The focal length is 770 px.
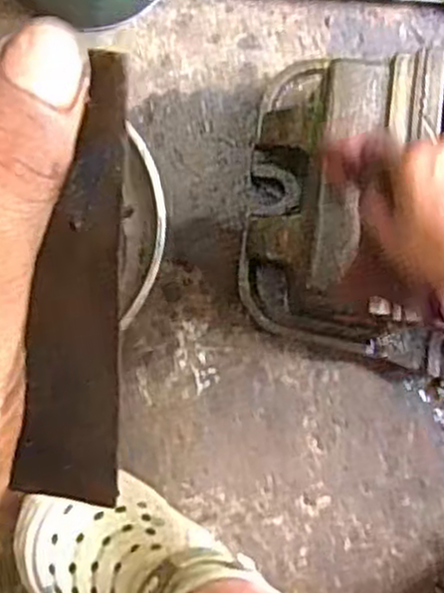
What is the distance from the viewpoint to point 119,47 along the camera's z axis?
70.8 centimetres

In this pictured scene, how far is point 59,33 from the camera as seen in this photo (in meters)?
0.137

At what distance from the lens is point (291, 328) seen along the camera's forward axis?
0.649 meters

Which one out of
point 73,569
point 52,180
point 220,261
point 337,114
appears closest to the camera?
point 52,180

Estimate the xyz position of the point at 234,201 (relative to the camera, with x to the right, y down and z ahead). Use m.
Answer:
(0.011, -0.086, 0.694)

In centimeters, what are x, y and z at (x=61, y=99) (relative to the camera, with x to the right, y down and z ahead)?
(-2.8, -3.5, 13.7)

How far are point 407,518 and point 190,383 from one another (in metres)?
0.216

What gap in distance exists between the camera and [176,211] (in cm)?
69.3

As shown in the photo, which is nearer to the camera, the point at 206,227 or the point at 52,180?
the point at 52,180

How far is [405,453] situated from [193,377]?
0.633 ft

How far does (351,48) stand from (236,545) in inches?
17.75

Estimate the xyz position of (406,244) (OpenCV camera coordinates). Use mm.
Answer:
(104, -29, 427)

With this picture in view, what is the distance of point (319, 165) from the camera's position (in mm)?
559

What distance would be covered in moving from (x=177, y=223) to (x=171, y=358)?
11.8cm

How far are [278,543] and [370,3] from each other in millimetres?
493

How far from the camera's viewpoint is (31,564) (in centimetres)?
62.7

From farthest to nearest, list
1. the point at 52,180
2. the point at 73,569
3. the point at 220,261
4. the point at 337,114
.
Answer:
the point at 220,261
the point at 73,569
the point at 337,114
the point at 52,180

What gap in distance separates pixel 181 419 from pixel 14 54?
0.567 m

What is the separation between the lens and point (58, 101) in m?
0.137

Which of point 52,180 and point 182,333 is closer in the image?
point 52,180

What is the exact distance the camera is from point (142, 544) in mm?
621

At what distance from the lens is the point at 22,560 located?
631 mm
